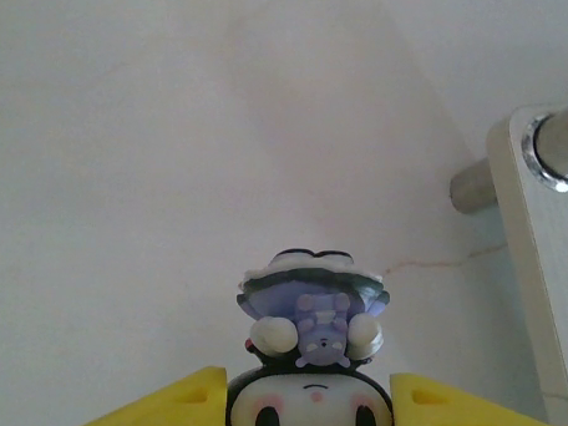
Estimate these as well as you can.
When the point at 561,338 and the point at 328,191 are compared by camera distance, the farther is the point at 328,191.
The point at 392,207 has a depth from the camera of twenty-three centimetres.
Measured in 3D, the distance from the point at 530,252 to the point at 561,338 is three centimetres.
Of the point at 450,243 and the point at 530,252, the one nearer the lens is the point at 530,252.
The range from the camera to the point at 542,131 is eighteen centimetres.
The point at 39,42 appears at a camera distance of twenty-two centimetres.
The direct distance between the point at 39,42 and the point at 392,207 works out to eighteen centimetres.
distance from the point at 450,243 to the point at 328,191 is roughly seven centimetres
